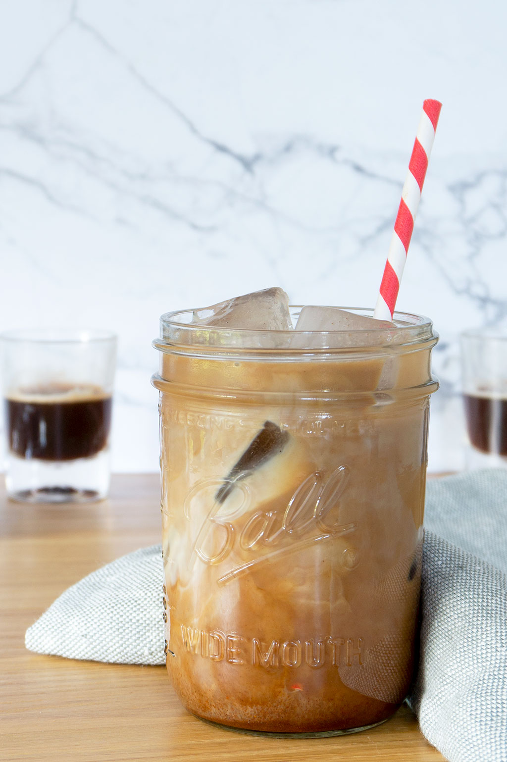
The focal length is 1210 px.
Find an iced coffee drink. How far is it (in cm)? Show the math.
Pixel: (291, 512)
Endpoints: (282, 292), (291, 732)
Apparent size = sqrt((291 - 282)**2 + (732 - 292)**2) = 440 px
Physical size ~ 13.4 cm
Distance = focal length * physical size / apparent size = 1210 * 13.4 / 440 = 36.9 cm
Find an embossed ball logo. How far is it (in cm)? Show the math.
Pixel: (266, 524)
Endpoints: (194, 533), (353, 522)
Apparent size = sqrt((353 - 194)**2 + (533 - 522)**2) = 159 px
Physical size ~ 4.8 cm
Distance = focal length * physical size / apparent size = 1210 * 4.8 / 159 = 36.5 cm
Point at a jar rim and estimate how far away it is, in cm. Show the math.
Pixel: (289, 339)
Endpoints: (155, 339), (433, 332)
Apparent size = sqrt((433 - 155)**2 + (339 - 332)**2) = 278 px
Physical size ~ 8.5 cm
Distance = focal length * physical size / apparent size = 1210 * 8.5 / 278 = 37.0 cm
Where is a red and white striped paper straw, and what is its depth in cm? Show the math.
Pixel: (407, 211)
Endpoints: (381, 319), (433, 101)
Apparent size = sqrt((433 - 381)**2 + (319 - 101)**2) = 224 px
Physical size ~ 7.0 cm
Distance = focal length * physical size / apparent size = 1210 * 7.0 / 224 = 37.8 cm
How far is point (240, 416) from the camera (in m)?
0.36
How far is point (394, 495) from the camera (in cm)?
37.5
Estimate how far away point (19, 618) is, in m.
0.47
